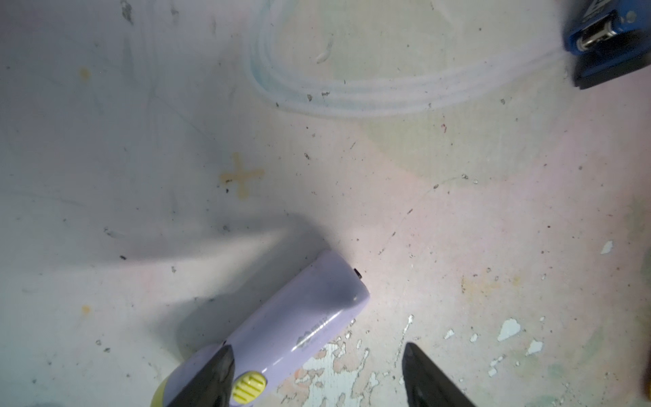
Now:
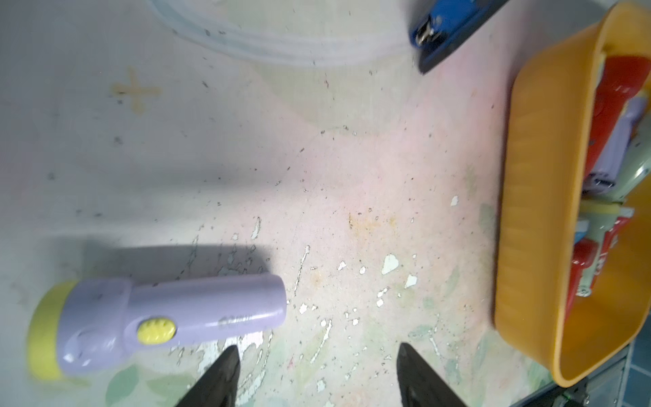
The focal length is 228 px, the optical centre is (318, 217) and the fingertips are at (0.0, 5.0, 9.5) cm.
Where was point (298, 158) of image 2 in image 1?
[406, 221]
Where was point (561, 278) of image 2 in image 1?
out of view
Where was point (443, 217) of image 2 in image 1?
[587, 270]
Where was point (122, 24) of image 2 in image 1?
[227, 110]
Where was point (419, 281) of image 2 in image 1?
[545, 347]
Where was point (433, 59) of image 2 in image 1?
[610, 69]
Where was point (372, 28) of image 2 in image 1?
[509, 41]
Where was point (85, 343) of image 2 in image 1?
out of view
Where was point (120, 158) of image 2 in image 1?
[227, 245]
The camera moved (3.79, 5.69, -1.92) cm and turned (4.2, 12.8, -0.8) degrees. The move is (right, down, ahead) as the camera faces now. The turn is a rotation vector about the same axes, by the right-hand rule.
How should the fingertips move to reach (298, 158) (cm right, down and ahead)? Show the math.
Same point in image 1: (406, 221)
Lens distortion: small
Corrected for the turn = (406, 221) rotated by (-4.2, -12.8, 0.8) degrees = (351, 238)
Disparity in y = 238 - 158 = 80 px
Pixels from centre = 238 - 217 = 21 px
Depth = (focal length * move down - pixels from centre * move ahead) / disparity = (228 * 5.69 - 21 * (-1.92)) / 80 = (1297.32 - (-40.32)) / 80 = 1337.64 / 80 = 16.7 cm
Right of the camera ≈ -1.4 cm
Down from the camera ≈ -4.1 cm
From the fingertips = (right, down, depth) - fingertips = (-1.4, -4.1, 16.7) - (0.0, 5.0, 9.5) = (-1.4, -9.1, 7.2) cm
Between the fingers? no
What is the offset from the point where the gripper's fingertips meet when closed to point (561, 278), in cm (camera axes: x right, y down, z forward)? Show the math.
Same point in image 1: out of view, so can't triangulate
Depth ≈ 21.8 cm
Right of the camera ≈ 23.3 cm
Down from the camera ≈ 5.4 cm
From the fingertips = (right, down, depth) - fingertips = (23.3, 5.4, 21.8) - (0.0, 5.0, 9.5) = (23.3, 0.4, 12.3) cm
Between the fingers? no
